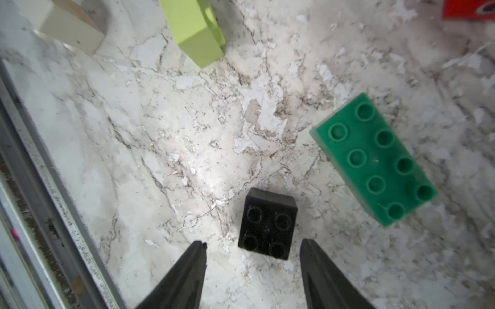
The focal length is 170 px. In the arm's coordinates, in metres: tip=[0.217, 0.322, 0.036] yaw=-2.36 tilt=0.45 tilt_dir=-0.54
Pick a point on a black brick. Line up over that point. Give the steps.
Black brick: at (267, 221)
Where the gripper would land: (251, 245)
Gap right in the image: about 0.009 m
Gap up in the image: about 0.013 m
Image right, in the arm's axes = (cos(yaw), sin(yaw)) = (cos(-2.36), sin(-2.36)) = (-0.710, -0.704)
Image up, in the arm's axes = (-sin(yaw), cos(yaw)) = (0.704, -0.710)
Move = gap right * image right + gap up * image up = 0.009 * (-0.710, -0.704) + 0.013 * (0.704, -0.710) = (0.003, -0.016) m
Target = tip + move = (0.217, 0.322) + (0.003, -0.016) = (0.220, 0.306) m
Distance to move = sqrt(0.003^2 + (-0.016)^2) = 0.016 m
Lined up before moving (within 0.02 m)? 0.016 < 0.02, so yes
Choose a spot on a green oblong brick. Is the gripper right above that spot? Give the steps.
Green oblong brick: at (374, 160)
Where the gripper would land: (251, 245)
Gap right in the image: about 0.067 m
Gap up in the image: about 0.048 m
Image right, in the arm's axes = (cos(yaw), sin(yaw)) = (cos(-2.36), sin(-2.36)) = (-0.710, -0.704)
Image up, in the arm's axes = (-sin(yaw), cos(yaw)) = (0.704, -0.710)
Move = gap right * image right + gap up * image up = 0.067 * (-0.710, -0.704) + 0.048 * (0.704, -0.710) = (-0.014, -0.081) m
Target = tip + move = (0.217, 0.322) + (-0.014, -0.081) = (0.203, 0.241) m
Distance to move = sqrt((-0.014)^2 + (-0.081)^2) = 0.082 m
Lined up (within 0.02 m)? 0.082 >= 0.02, so no
